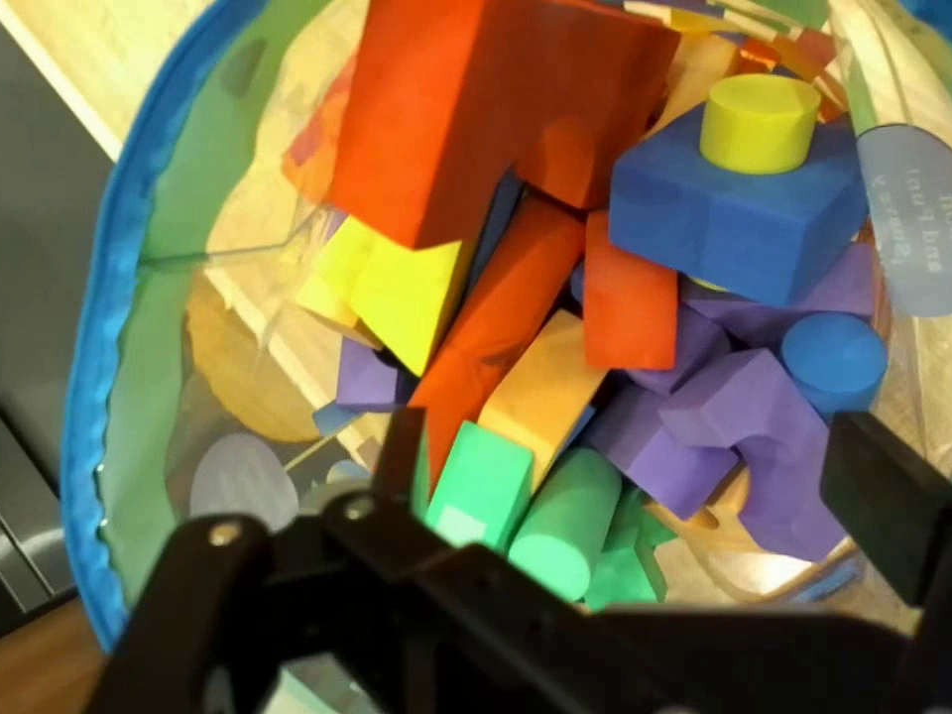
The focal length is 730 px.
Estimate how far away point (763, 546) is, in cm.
30.9
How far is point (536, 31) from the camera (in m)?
0.208
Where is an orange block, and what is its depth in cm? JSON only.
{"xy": [500, 82], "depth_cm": 20.8}
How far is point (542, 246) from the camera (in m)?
0.330
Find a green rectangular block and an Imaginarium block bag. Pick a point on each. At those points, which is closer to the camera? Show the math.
Green rectangular block: pixel (478, 504), depth ≈ 32.7 cm
Imaginarium block bag: pixel (174, 370), depth ≈ 27.8 cm
Comparison: 27.8 < 32.7
Closer to the camera: Imaginarium block bag
